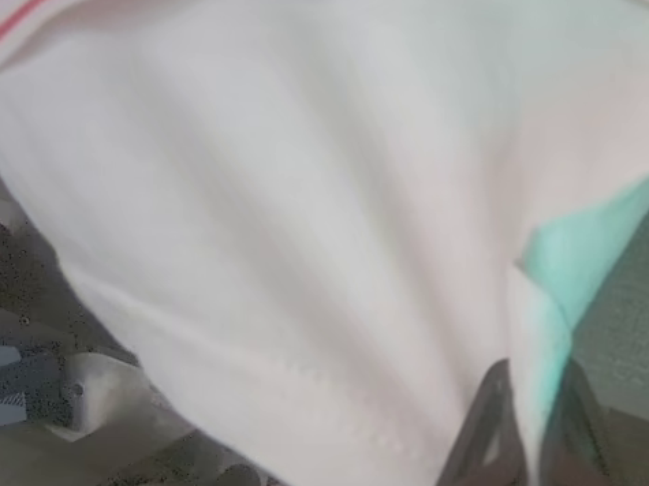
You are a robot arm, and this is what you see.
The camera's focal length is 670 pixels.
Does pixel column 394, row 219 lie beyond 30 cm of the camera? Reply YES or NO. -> NO
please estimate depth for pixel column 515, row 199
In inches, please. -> 4.9 in
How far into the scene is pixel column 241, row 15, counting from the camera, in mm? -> 149 mm
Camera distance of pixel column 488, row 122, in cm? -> 13.0 cm
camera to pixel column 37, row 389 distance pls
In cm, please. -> 51.9 cm
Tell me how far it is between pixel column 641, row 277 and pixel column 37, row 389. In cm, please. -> 45.3 cm
